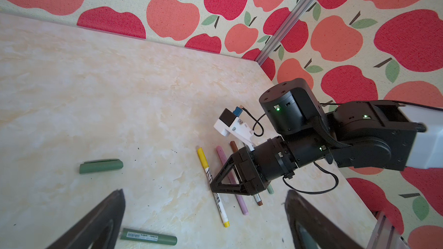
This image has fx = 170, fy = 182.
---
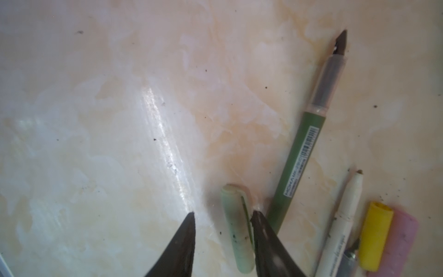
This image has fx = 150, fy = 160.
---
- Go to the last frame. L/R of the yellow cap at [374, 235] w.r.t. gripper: Right
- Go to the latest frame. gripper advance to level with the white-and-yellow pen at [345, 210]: 0.005 metres
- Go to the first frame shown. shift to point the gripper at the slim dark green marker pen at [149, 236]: 0.076 metres left, 0.174 metres down
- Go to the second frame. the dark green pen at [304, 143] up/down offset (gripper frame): 0.041 metres up
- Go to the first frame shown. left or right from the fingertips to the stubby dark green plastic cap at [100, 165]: Left
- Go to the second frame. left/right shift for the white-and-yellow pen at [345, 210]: 0.079 metres right
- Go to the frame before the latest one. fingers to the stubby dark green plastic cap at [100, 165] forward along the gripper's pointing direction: 0.129 metres
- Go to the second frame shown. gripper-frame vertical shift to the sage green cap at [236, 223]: 0.008 metres down
